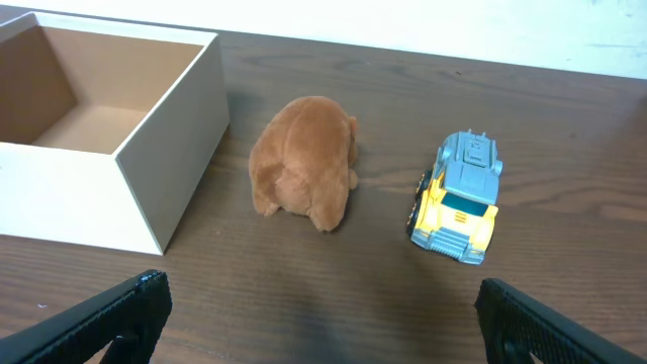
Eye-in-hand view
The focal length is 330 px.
- teleop check: sideways distance from claw to the box seen at column 115, row 114, in centimetres? Round it.
- 24 cm to the left
- what depth is the brown plush toy seen at column 304, row 151 at
(Unit: centimetres) Round it.
- 24 cm
- For alignment with the brown plush toy seen at column 304, row 151, would you move the gripper left or right?
- left
- What's the remaining forward stroke to the box seen at column 115, row 114, in centimetres? Round it.
- 30 cm
